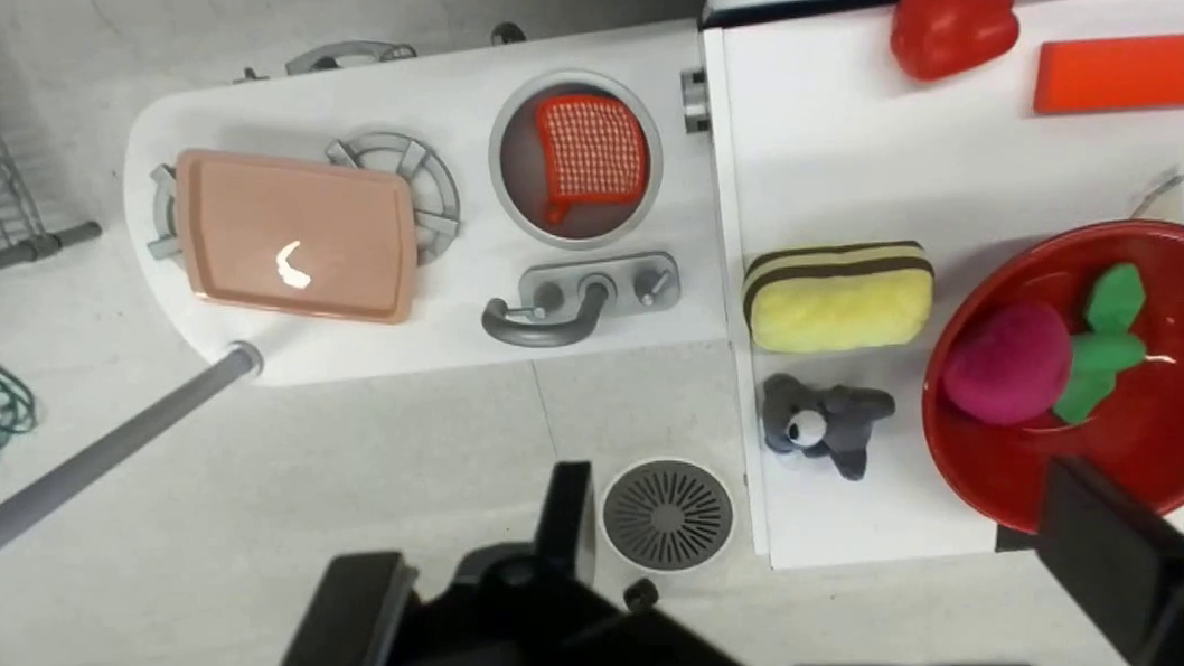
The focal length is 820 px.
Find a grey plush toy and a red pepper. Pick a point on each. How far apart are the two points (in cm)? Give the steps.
Grey plush toy: at (815, 421), depth ≈ 40.7 cm
Red pepper: at (955, 35), depth ≈ 34.2 cm
Offset across the image ≈ 16.9 cm
Depth offset = 40.7 - 34.2 = 6.5 cm
Distance = √(offset across the image² + depth offset²) = √(16.9² + 6.5²) = 18.1 cm
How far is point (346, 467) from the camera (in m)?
1.407
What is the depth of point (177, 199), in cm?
75.2
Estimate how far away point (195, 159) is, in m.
0.740
